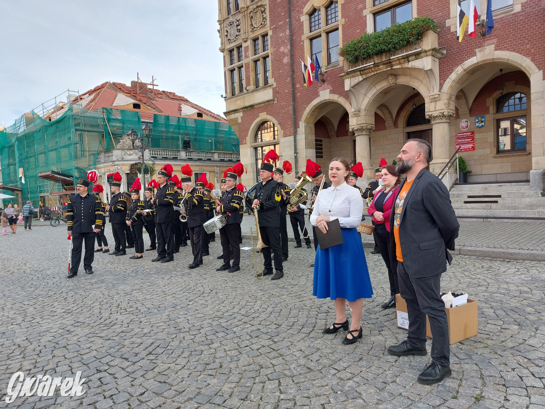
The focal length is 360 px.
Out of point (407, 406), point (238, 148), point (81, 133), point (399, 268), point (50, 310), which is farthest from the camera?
point (238, 148)

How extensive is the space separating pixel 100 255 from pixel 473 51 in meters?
15.6

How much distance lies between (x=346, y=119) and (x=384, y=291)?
1836 centimetres

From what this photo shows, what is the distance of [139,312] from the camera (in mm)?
5188

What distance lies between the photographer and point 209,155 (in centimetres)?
3981

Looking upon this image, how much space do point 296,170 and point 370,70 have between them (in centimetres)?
671

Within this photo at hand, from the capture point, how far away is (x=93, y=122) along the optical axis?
117 ft

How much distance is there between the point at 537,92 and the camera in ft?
42.8

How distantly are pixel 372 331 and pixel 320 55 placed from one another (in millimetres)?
18718

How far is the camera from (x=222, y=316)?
4848mm

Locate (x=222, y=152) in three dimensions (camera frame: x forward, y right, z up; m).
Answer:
(41.12, -5.64, 5.94)

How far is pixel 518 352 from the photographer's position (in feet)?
11.2

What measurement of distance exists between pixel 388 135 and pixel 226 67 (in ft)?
38.4

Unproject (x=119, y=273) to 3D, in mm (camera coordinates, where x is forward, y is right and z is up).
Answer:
(7988, -3367, -1529)

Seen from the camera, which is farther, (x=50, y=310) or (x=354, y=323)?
(x=50, y=310)

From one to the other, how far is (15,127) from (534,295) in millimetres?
50287

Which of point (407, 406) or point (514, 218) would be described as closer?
point (407, 406)

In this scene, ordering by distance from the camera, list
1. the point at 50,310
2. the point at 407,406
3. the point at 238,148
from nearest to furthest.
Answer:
the point at 407,406 → the point at 50,310 → the point at 238,148

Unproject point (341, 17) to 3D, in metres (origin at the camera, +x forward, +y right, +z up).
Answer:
(18.50, 3.51, 9.51)

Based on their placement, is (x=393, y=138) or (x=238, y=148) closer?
(x=393, y=138)

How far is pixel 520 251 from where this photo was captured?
7109 mm

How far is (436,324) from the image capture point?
3.04 meters

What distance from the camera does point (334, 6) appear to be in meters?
19.2
